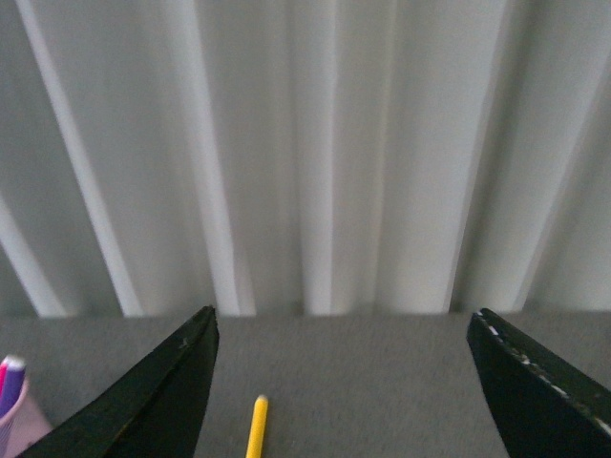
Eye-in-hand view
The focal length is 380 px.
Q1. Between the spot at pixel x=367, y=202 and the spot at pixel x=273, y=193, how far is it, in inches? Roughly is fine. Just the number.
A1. 5

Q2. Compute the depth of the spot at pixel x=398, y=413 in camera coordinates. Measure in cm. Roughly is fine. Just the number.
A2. 46

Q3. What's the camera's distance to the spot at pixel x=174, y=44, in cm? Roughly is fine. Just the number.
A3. 43

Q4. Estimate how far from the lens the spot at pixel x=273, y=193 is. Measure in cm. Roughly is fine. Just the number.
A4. 56

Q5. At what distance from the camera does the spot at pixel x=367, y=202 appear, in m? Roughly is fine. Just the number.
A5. 0.55

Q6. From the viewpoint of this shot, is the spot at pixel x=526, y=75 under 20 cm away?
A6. No

